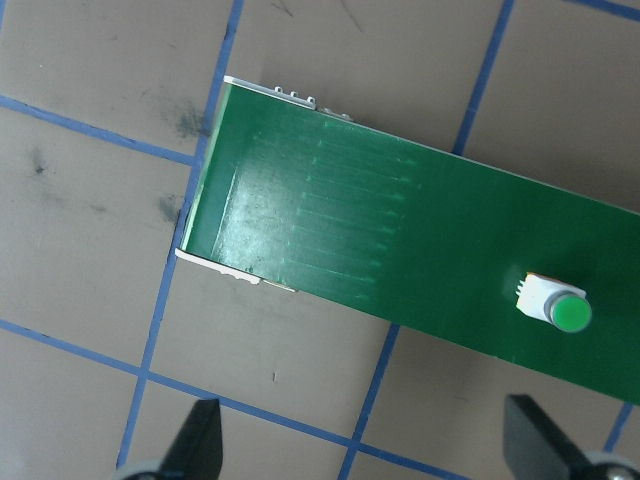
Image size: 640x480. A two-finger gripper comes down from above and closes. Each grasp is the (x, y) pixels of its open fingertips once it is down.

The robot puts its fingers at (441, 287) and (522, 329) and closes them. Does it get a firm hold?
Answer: No

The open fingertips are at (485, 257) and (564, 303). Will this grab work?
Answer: No

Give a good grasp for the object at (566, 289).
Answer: [[531, 329], [577, 270]]

